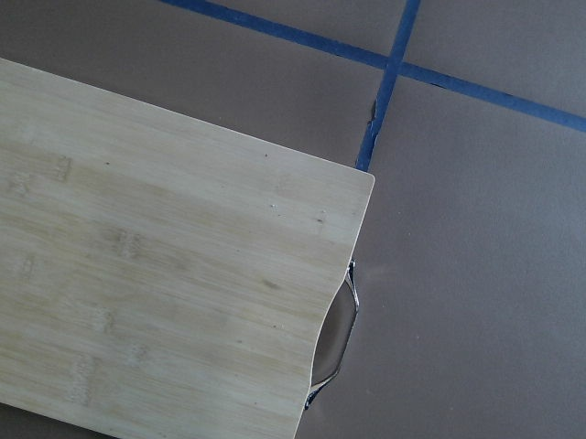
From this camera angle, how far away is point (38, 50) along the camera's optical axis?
31.8 centimetres

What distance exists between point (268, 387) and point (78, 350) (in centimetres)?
14.4

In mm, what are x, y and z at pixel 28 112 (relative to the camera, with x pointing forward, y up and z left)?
(311, 78, 195)

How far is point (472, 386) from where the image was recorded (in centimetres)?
32.9

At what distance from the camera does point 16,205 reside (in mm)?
311

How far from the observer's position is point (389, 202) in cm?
32.5

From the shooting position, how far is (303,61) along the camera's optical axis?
0.322 meters

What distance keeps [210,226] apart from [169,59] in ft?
0.427

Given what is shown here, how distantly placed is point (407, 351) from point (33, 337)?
28.3 centimetres

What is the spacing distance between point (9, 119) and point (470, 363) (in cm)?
39.3

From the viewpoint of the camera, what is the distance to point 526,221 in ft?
1.074

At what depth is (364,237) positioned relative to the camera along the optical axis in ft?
1.065

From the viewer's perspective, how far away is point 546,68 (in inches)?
12.79

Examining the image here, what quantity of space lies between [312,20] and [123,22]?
0.470 feet

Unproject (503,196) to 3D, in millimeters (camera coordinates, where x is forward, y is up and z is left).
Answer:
(327, 17, -161)

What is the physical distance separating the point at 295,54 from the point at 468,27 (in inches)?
5.28

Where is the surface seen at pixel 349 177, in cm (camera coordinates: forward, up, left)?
(31.4, 3.0, -4.1)

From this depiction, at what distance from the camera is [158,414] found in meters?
0.314
